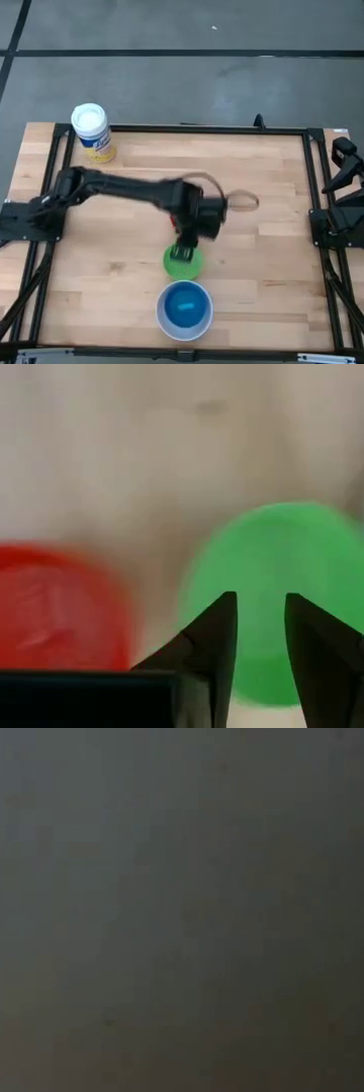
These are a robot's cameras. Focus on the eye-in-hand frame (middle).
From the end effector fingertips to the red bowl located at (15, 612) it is 16.8 centimeters.
